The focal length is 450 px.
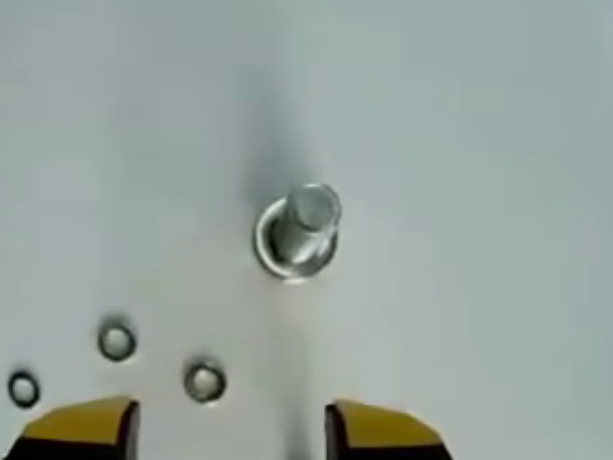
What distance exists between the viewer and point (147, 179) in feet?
0.663

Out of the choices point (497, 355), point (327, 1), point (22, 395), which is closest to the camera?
point (22, 395)

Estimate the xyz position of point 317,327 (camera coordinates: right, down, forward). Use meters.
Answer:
(0.006, 0.043, 0.199)

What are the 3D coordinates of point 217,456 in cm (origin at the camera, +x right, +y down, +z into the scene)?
(-3.5, 10.1, 17.9)

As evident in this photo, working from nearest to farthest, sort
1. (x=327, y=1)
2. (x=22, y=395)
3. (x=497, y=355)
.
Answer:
(x=22, y=395) → (x=497, y=355) → (x=327, y=1)

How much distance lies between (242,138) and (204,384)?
11.7 centimetres

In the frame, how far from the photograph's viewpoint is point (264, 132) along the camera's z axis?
21.7cm

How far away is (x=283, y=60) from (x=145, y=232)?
11.5cm

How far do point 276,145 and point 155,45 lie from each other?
0.088m

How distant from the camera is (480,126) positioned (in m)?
0.238

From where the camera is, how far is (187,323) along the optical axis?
190 mm

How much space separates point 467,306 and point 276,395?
0.101 metres

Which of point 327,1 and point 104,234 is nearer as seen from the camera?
point 104,234

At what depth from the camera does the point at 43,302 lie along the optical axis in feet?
0.594

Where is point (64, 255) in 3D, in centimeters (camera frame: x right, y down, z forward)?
(-11.1, 1.3, 18.8)

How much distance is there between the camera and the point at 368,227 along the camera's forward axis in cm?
21.3

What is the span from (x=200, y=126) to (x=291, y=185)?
0.176 ft

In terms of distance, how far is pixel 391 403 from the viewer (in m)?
0.196

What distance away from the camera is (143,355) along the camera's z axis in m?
0.184

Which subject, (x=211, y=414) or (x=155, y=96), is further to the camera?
(x=155, y=96)

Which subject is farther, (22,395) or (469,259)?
(469,259)

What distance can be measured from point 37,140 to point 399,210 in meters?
0.187

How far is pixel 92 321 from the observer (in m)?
0.183
